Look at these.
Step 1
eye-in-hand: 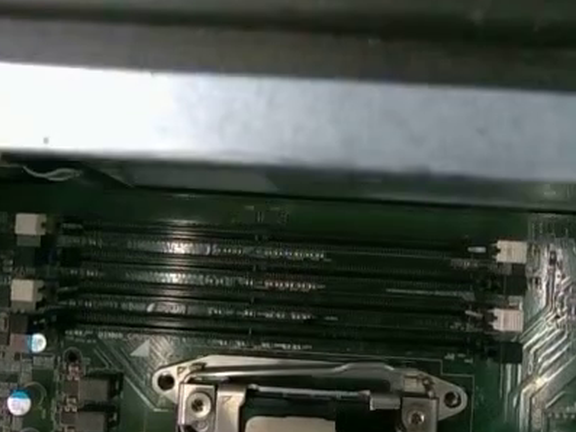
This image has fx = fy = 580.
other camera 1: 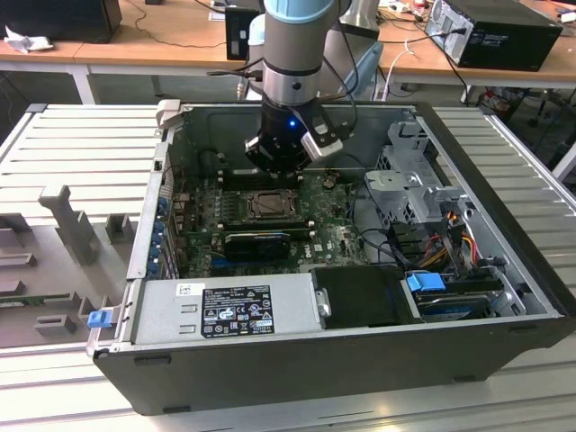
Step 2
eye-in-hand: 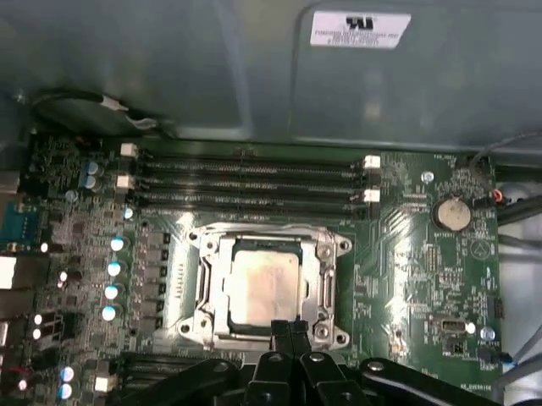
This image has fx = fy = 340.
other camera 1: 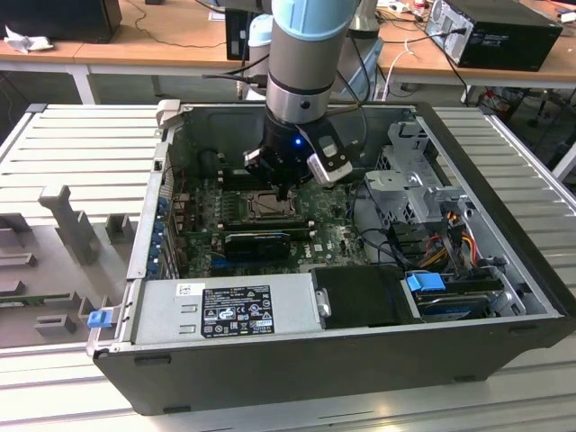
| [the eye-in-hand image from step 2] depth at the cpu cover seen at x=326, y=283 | 199 mm |
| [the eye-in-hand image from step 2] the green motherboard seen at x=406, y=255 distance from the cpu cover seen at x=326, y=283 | 54 mm |
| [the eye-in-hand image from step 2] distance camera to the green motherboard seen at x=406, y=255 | 207 mm |
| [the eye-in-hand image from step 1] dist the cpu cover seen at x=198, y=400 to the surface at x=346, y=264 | 65 mm |
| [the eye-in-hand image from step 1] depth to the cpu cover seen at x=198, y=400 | 188 mm |
